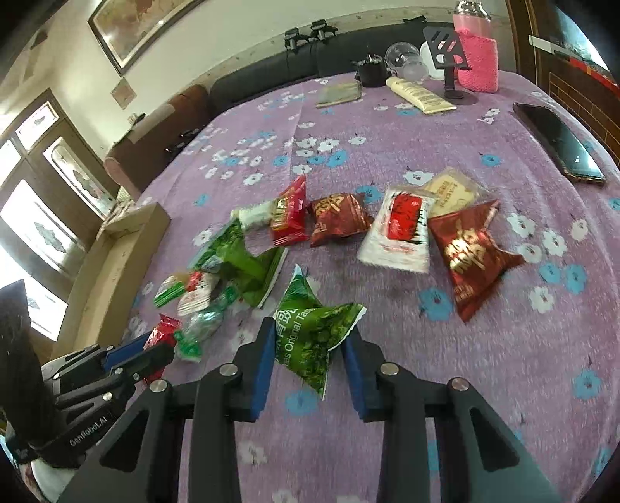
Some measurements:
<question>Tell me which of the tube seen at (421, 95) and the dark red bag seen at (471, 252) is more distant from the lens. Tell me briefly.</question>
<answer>The tube is deeper.</answer>
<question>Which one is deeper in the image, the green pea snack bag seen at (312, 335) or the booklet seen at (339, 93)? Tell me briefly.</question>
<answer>The booklet is the farther one.</answer>
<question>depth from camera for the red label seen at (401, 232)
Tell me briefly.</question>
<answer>Close to 134 millimeters.</answer>
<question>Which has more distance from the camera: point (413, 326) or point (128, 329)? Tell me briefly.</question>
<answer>I'd go with point (128, 329).</answer>
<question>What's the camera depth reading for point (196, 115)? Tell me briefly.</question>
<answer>Approximately 1328 millimeters.</answer>
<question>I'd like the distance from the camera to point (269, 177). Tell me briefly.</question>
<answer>It's 264 millimeters away.</answer>
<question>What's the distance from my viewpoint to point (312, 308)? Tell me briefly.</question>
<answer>Roughly 116 millimeters from the viewpoint.</answer>
